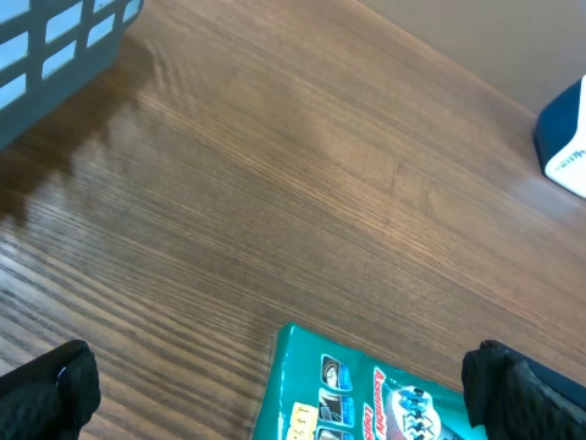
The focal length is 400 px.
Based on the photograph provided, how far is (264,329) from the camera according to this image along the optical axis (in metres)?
0.218

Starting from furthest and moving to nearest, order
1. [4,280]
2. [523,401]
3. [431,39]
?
[431,39] > [4,280] > [523,401]

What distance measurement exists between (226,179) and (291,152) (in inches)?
2.55

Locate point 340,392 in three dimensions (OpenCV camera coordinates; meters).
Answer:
(0.023, 0.086, 0.196)

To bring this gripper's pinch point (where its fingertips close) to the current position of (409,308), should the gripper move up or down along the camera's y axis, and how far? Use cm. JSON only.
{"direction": "down", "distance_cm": 2.7}

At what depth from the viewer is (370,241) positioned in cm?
29.1

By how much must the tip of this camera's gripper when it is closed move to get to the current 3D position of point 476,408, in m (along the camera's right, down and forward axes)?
(0.047, 0.012, 0.001)

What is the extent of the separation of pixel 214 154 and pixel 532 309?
28.7 centimetres

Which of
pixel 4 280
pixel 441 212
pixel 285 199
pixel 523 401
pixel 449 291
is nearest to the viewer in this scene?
pixel 523 401

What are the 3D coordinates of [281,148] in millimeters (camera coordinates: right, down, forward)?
(-9, -55, 305)

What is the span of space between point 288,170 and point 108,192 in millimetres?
126

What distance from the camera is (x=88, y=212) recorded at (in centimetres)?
21.1

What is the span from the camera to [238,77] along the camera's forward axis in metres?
0.328

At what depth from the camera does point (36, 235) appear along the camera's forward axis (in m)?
0.193

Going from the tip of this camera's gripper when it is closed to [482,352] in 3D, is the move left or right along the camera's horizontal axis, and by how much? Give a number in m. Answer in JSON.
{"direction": "right", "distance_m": 0.047}

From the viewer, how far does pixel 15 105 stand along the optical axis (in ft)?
0.602

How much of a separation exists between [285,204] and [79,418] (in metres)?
0.199

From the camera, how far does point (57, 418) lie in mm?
80

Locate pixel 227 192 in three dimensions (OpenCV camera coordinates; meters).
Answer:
(-0.043, -0.018, 0.259)

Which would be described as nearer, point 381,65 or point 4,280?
point 4,280

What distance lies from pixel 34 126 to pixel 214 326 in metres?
0.155

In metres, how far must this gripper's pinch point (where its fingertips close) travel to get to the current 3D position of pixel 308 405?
0.105

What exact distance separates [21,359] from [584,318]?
1.387 ft

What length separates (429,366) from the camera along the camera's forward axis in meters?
0.253

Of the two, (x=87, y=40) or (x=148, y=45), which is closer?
(x=87, y=40)

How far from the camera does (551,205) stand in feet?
1.466

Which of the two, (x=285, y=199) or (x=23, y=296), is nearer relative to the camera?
(x=23, y=296)
